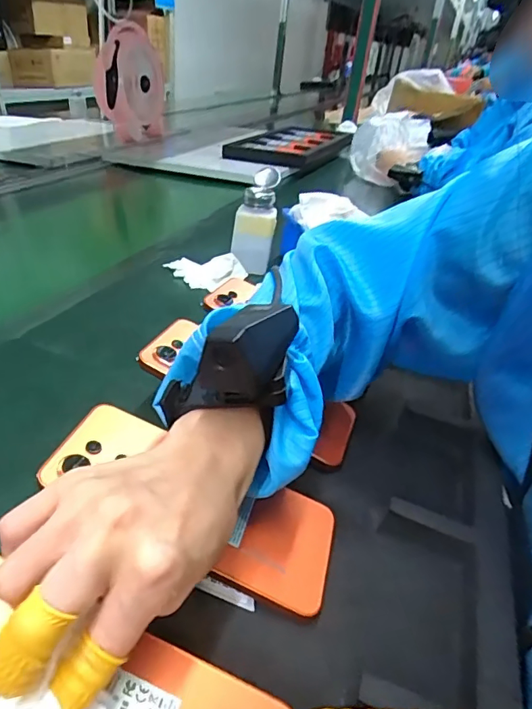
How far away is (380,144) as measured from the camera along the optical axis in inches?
43.61

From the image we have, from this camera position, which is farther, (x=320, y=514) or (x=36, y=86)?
(x=36, y=86)

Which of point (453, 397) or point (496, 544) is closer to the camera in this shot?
point (496, 544)

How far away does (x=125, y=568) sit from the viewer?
0.557 feet

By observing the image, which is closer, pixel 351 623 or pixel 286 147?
pixel 351 623

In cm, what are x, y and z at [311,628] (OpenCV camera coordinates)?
(2.2, 14.5, 25.1)

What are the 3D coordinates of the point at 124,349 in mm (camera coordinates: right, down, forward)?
(-141, -3, 459)

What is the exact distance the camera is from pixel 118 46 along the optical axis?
1120 millimetres

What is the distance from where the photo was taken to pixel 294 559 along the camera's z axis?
0.891 feet

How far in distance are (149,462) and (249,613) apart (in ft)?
0.336

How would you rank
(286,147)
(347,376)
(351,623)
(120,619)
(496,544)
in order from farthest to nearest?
(286,147) → (347,376) → (496,544) → (351,623) → (120,619)

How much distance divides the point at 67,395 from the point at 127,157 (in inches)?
37.43

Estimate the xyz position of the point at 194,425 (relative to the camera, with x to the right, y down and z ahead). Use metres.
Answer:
(-0.039, 0.038, 0.250)

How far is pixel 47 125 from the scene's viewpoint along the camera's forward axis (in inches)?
57.76

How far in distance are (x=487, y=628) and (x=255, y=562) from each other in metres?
0.120

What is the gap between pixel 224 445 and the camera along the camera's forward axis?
24.4 cm

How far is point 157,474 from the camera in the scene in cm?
21.4

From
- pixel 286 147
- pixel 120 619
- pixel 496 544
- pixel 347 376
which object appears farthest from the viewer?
pixel 286 147

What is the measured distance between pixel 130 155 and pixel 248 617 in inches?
46.28

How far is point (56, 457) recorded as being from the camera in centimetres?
26.6

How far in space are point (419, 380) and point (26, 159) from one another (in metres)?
1.050

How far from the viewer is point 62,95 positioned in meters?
2.363

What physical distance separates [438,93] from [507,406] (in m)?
1.831
